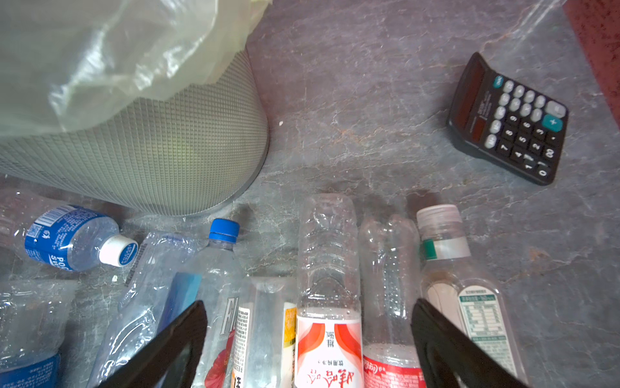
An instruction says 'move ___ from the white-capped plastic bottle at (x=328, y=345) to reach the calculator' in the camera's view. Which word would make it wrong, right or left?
left
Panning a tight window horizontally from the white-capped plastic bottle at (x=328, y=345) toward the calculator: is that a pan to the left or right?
right
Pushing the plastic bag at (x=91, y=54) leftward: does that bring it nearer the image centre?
no
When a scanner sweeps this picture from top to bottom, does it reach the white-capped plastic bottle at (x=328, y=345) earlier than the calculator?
no
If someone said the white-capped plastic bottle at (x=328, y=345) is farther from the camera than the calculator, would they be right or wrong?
wrong
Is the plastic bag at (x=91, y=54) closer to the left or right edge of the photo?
left
